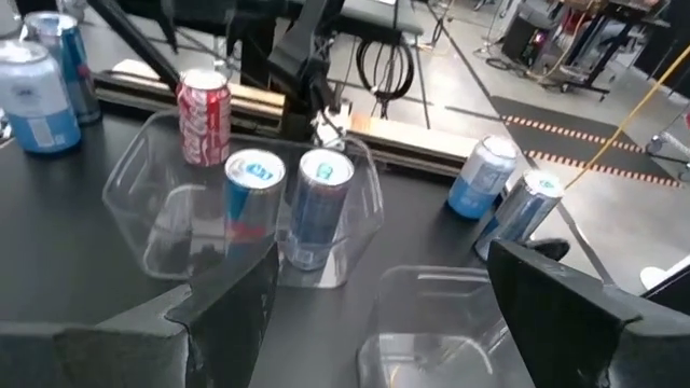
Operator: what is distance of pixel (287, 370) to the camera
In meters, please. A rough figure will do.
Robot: 0.3
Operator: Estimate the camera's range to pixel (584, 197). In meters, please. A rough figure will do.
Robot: 2.4
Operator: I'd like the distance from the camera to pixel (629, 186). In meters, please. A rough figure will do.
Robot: 2.6
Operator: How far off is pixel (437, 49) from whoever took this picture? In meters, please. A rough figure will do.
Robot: 4.2
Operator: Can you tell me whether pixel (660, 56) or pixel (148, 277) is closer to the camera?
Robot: pixel (148, 277)
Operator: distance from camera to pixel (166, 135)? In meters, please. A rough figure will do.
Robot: 0.4
